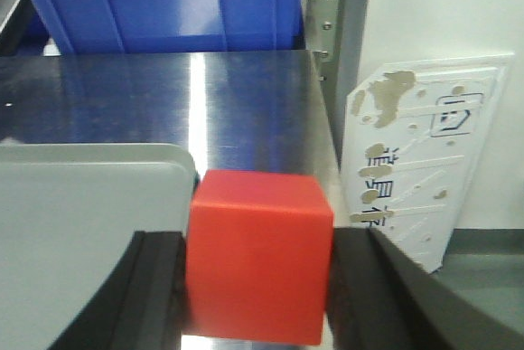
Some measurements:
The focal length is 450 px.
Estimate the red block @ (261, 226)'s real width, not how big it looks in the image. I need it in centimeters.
3.2 centimeters
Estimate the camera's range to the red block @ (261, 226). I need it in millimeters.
99 millimeters
